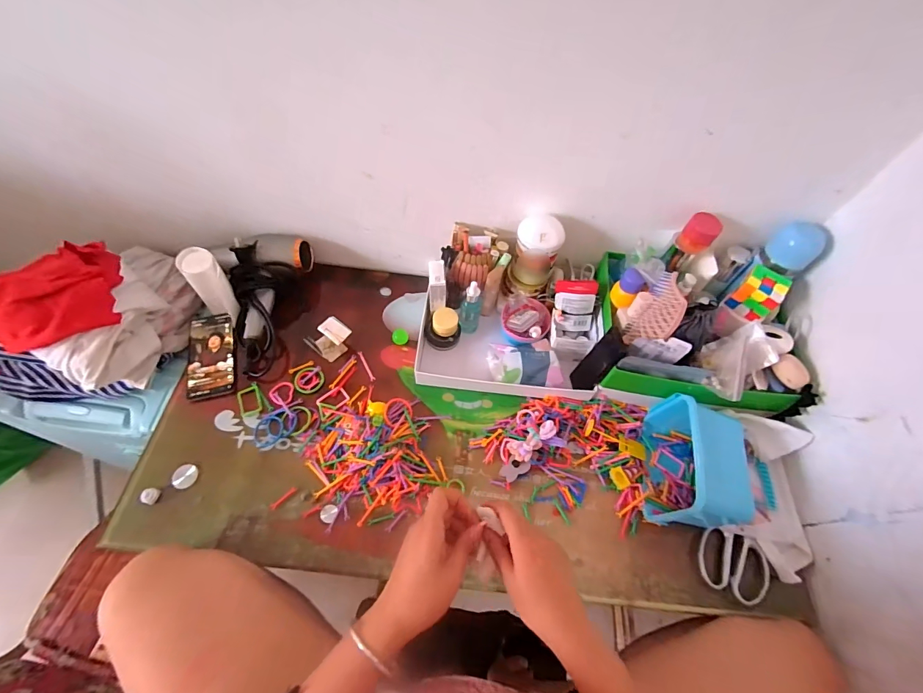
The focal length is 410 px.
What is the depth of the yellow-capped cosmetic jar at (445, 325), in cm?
73.6
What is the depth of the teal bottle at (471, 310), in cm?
72.2
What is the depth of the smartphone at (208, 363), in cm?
70.2
